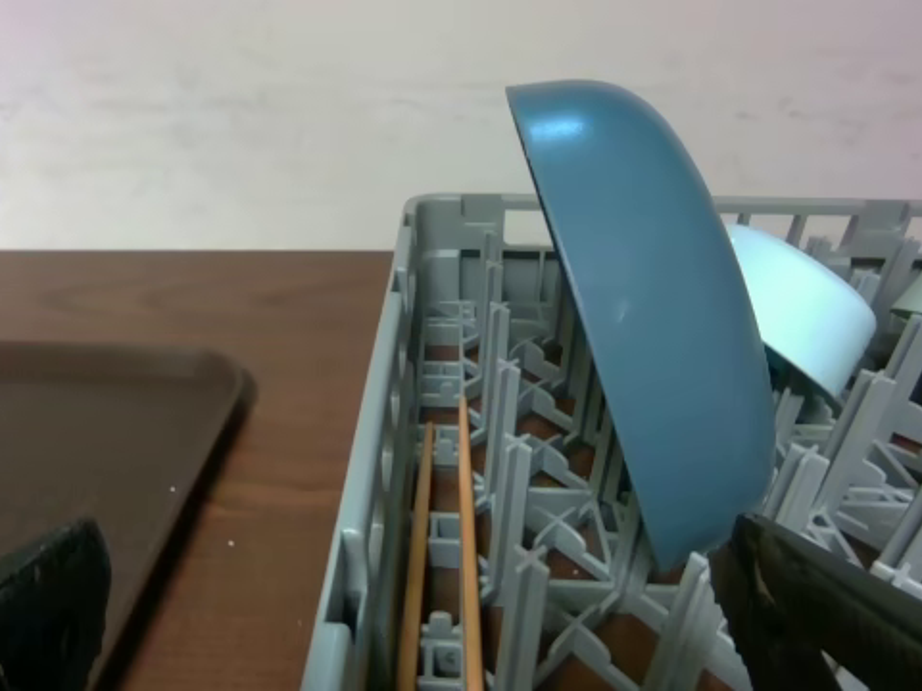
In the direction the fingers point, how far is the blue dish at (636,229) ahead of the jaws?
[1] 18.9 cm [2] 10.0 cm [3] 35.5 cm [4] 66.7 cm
2
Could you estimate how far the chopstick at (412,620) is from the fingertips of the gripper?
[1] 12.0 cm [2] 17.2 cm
2
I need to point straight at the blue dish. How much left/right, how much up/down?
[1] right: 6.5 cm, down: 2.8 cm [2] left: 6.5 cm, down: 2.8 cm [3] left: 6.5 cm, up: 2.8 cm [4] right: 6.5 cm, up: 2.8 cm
4
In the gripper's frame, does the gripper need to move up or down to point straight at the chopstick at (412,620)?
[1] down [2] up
1
